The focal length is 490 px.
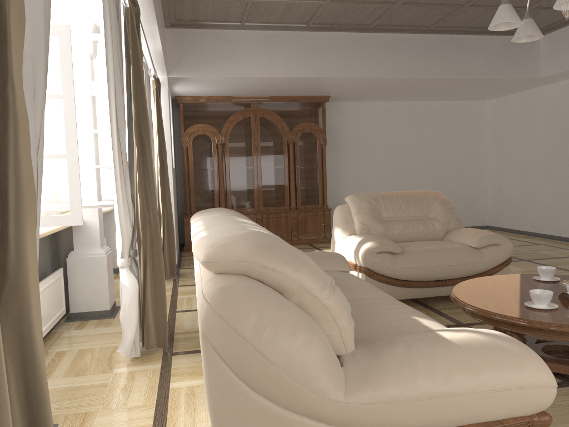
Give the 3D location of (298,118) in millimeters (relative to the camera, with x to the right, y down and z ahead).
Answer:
(210, -1463, 7612)

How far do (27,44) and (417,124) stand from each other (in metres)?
8.08

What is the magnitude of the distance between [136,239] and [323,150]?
491 cm

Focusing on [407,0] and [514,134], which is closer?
[407,0]

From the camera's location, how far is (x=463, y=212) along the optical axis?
29.1 feet

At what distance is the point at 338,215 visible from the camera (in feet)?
14.9

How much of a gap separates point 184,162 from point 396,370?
631 centimetres

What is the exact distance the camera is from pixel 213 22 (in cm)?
575

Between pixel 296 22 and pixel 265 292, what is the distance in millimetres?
5151

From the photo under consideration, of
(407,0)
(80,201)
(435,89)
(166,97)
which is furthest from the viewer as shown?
(435,89)

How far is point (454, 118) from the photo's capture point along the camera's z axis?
8.72 meters

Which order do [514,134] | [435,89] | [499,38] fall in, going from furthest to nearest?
[514,134] → [435,89] → [499,38]

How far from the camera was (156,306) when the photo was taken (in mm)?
3071

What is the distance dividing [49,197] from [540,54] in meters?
6.41

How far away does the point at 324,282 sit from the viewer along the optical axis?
1.47 metres

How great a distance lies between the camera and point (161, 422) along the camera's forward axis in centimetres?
219

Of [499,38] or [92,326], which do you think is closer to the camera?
[92,326]

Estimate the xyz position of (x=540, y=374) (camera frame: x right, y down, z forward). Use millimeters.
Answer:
(742, 465, 1426)

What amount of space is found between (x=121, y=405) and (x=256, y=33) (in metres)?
4.78

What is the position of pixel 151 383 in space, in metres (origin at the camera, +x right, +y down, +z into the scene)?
(-0.70, 0.90, 2.62)

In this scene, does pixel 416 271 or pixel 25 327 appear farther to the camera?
pixel 416 271

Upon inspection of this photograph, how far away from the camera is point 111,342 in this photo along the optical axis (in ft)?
10.9

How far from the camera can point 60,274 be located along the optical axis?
3.67 m
